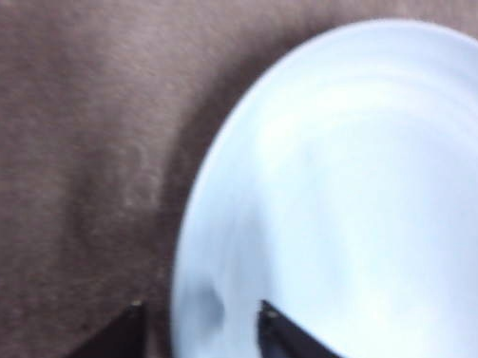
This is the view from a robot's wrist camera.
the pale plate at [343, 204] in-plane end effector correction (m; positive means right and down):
[0.057, -0.020]
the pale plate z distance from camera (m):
0.175
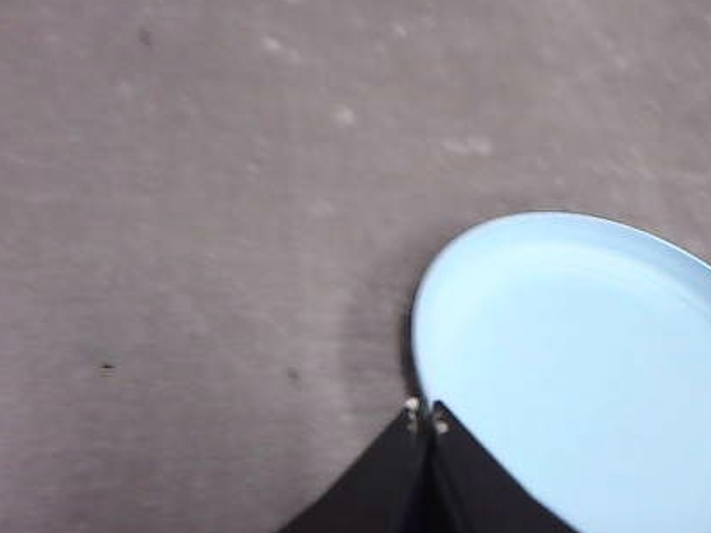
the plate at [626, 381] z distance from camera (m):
0.384
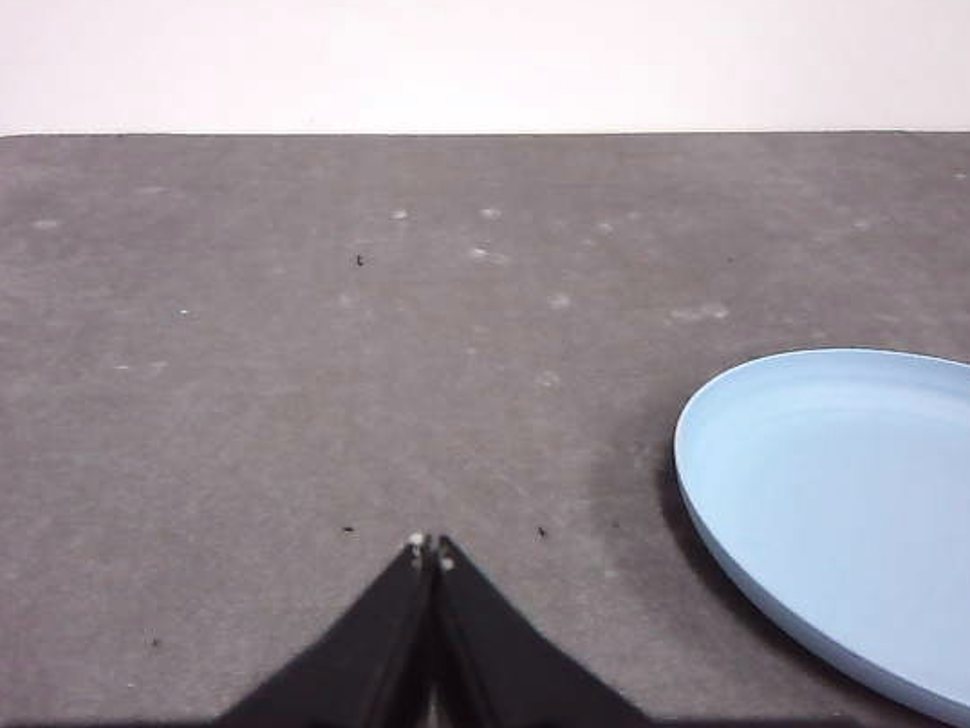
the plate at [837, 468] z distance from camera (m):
0.343
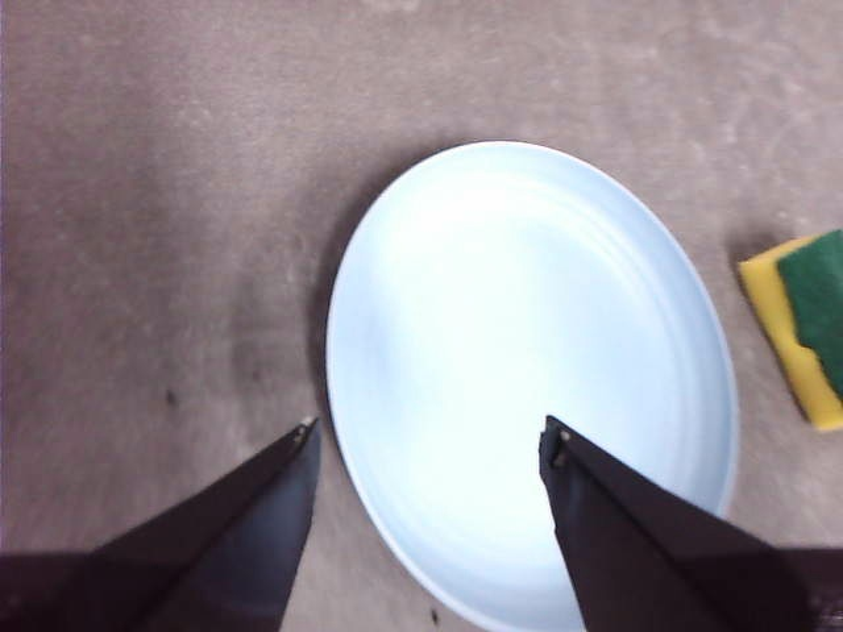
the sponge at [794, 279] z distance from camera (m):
0.340
